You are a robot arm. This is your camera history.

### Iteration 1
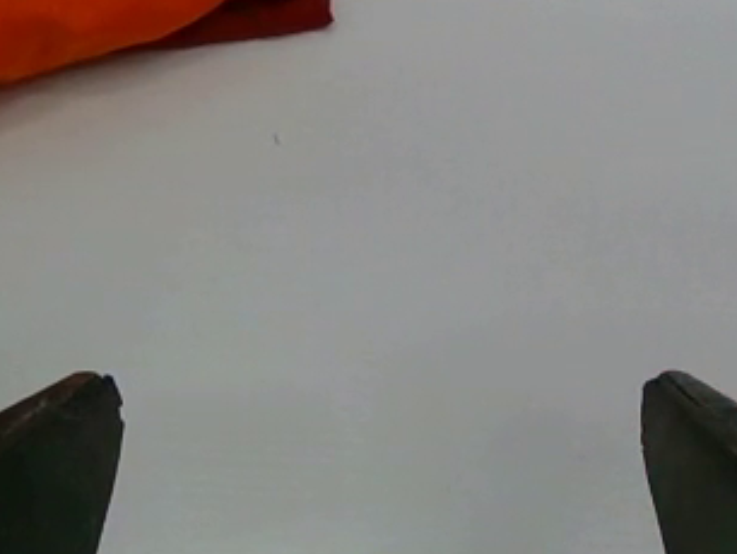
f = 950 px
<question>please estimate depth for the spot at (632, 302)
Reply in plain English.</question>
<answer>I'd estimate 40.4 cm.</answer>
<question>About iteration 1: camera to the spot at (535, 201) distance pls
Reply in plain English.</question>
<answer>I'd estimate 42.8 cm.</answer>

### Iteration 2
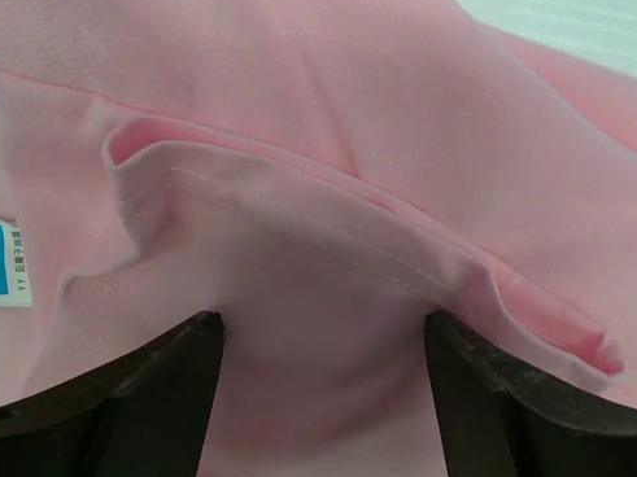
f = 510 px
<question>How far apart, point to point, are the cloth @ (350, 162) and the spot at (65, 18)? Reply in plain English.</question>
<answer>Straight line: 7.7 cm.</answer>
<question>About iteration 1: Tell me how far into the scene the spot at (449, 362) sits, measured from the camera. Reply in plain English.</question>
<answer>It's about 39.1 cm away.</answer>

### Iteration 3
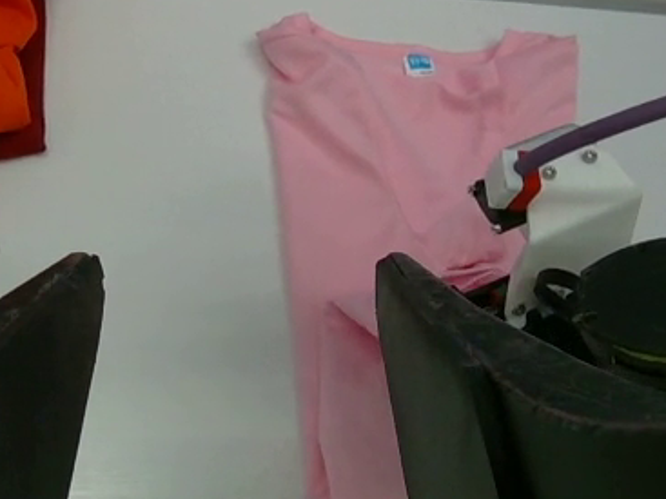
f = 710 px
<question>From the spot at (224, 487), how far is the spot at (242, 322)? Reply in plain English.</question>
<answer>That's roughly 9.6 cm.</answer>

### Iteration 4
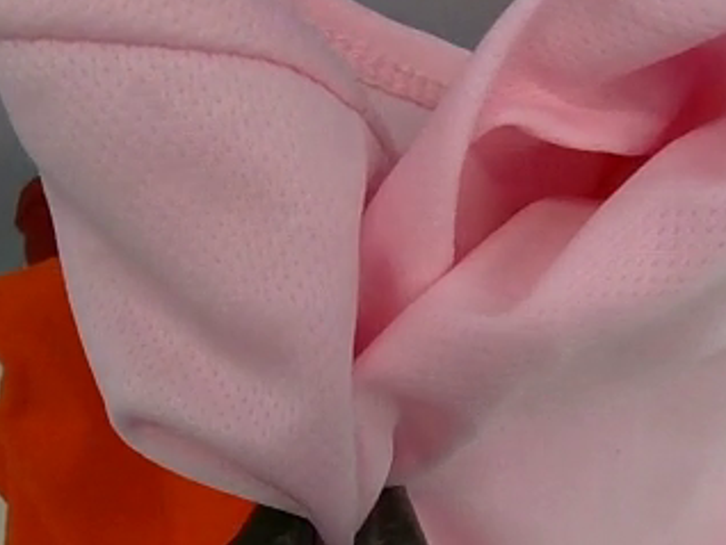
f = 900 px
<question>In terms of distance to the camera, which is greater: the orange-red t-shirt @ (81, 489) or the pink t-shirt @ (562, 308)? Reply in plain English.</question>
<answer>That's the orange-red t-shirt.</answer>
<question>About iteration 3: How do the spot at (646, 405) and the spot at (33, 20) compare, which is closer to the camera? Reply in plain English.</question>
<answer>I'd say the spot at (646, 405).</answer>
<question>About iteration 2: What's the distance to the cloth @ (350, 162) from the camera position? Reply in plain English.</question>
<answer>Close to 13.3 cm.</answer>
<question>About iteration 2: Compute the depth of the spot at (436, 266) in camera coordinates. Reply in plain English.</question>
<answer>The spot at (436, 266) sits about 13.3 cm away.</answer>
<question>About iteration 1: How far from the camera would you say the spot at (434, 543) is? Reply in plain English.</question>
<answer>I'd estimate 35.7 cm.</answer>
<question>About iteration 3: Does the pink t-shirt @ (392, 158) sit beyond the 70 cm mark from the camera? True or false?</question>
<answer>false</answer>
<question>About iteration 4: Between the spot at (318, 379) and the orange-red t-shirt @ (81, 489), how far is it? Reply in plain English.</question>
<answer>Straight line: 18.5 cm.</answer>
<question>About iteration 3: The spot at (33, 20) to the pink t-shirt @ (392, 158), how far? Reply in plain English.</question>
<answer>Just about 27.2 cm.</answer>
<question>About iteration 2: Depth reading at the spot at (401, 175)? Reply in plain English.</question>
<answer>13.3 cm or so.</answer>
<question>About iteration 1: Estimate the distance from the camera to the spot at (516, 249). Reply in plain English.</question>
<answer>41.6 cm, roughly.</answer>
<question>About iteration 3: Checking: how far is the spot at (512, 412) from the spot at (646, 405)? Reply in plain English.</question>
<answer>~1.3 cm</answer>
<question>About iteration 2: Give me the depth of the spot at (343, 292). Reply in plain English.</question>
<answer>13.8 cm, roughly.</answer>
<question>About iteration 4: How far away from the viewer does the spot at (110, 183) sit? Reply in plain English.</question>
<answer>About 10.4 cm.</answer>
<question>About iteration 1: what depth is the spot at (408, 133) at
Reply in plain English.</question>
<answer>Estimated at 44.5 cm.</answer>
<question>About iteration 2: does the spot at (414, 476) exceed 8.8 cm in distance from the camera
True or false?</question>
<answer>true</answer>
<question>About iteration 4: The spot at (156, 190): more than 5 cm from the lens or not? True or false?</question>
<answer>true</answer>
